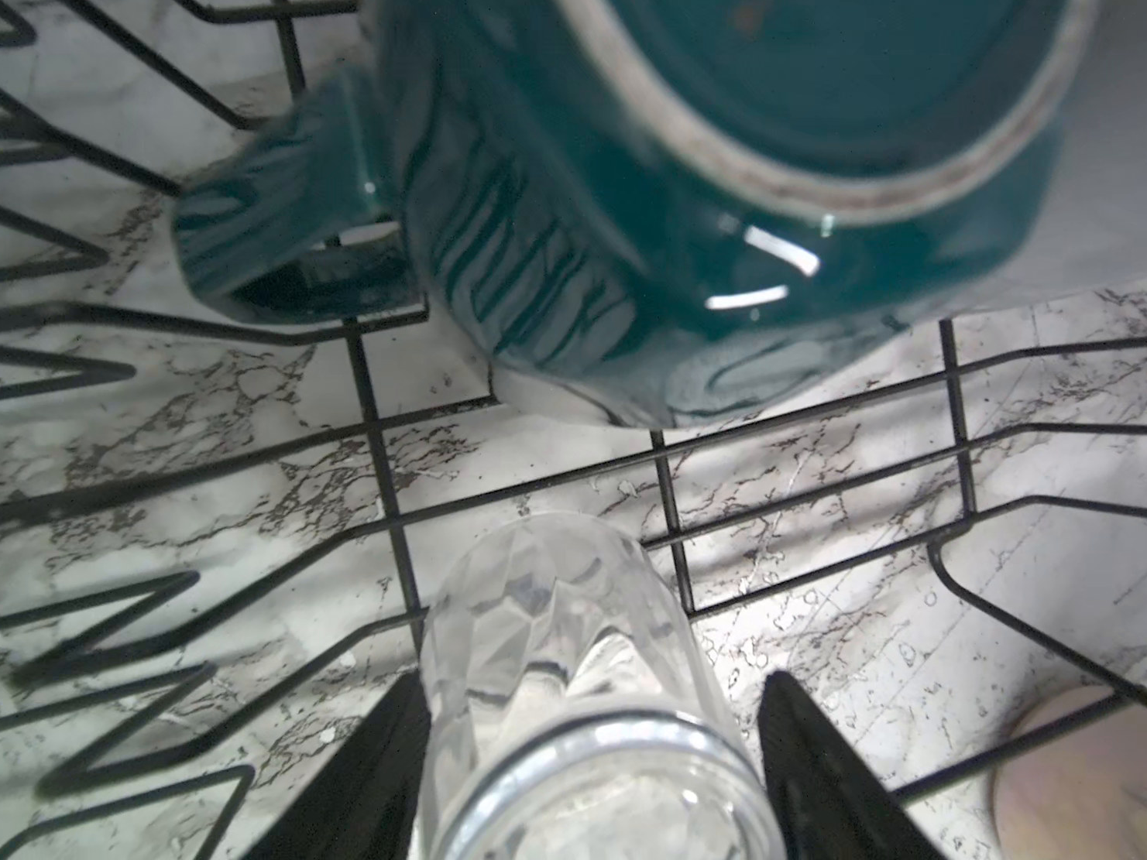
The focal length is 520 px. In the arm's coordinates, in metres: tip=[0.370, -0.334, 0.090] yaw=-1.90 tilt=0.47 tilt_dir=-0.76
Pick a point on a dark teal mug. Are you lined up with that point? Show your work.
Dark teal mug: pixel (698, 152)
Where the gripper would land: (531, 558)
Offset right in the image: about -0.004 m
Offset up in the image: about 0.070 m
Image right, in the arm's axes = (cos(yaw), sin(yaw)) = (cos(-1.90), sin(-1.90)) = (-0.323, -0.946)
Image up, in the arm's axes = (-sin(yaw), cos(yaw)) = (0.946, -0.323)
Move = offset right * image right + offset up * image up = -0.004 * (-0.323, -0.946) + 0.070 * (0.946, -0.323) = (0.068, -0.019) m
Target = tip + move = (0.370, -0.334) + (0.068, -0.019) = (0.438, -0.353) m
Length of the move = sqrt(0.068^2 + (-0.019)^2) = 0.071 m
Lined up (within 0.02 m)? 0.071 >= 0.02, so no
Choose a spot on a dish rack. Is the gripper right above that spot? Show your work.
Dish rack: pixel (73, 658)
Where the gripper would land: (531, 558)
Offset right in the image: about -0.134 m
Offset up in the image: about -0.018 m
Image right, in the arm's axes = (cos(yaw), sin(yaw)) = (cos(-1.90), sin(-1.90)) = (-0.323, -0.946)
Image up, in the arm's axes = (-sin(yaw), cos(yaw)) = (0.946, -0.323)
Move = offset right * image right + offset up * image up = -0.134 * (-0.323, -0.946) + (-0.018) * (0.946, -0.323) = (0.026, 0.133) m
Target = tip + move = (0.370, -0.334) + (0.026, 0.133) = (0.396, -0.201) m
Length of the move = sqrt(0.026^2 + 0.133^2) = 0.136 m
Lined up (within 0.02 m)? 0.136 >= 0.02, so no
